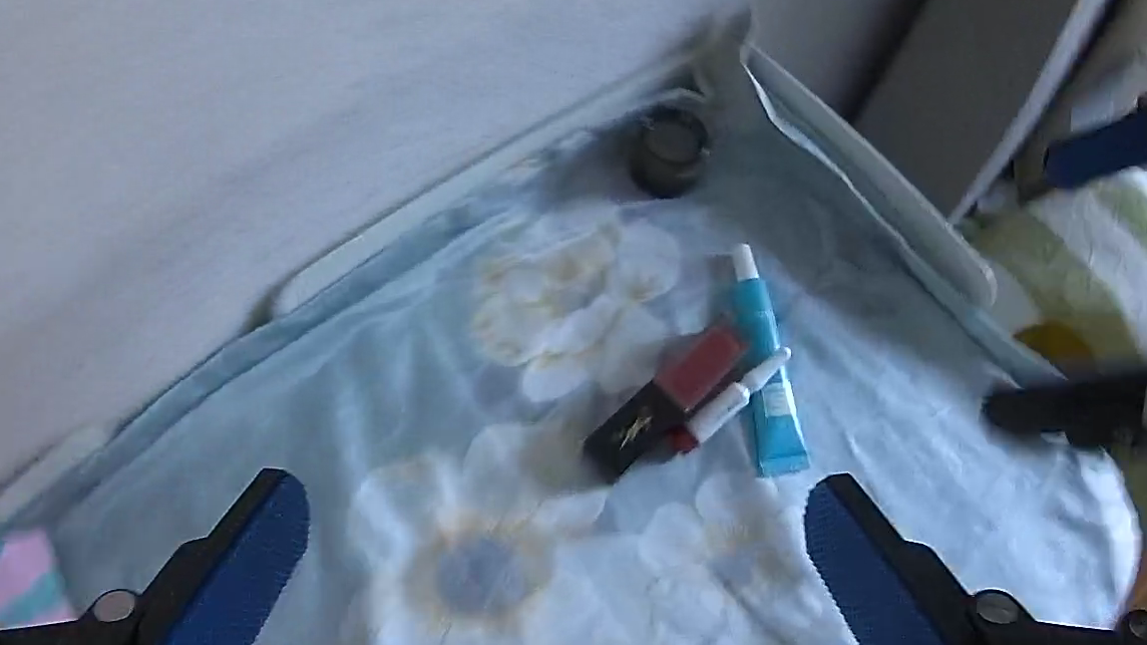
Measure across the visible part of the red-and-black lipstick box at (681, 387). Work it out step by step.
Actual span ≈ 9.4 cm
Endpoints: (597, 466), (738, 334)
Span in pixels = √((738 - 597)² + (466 - 334)²) = 193 px
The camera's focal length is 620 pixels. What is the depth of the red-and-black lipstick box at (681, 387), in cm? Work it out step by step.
Distance from the camera = focal length · actual span / span in pixels = 620 · 9.4 / 193 = 30.2 cm
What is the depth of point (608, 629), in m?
0.252
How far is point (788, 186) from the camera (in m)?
0.352
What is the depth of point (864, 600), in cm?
8.2
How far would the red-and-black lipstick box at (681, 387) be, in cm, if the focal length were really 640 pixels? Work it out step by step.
Distance from the camera = focal length · actual span / span in pixels = 640 · 9.4 / 193 = 31.2 cm
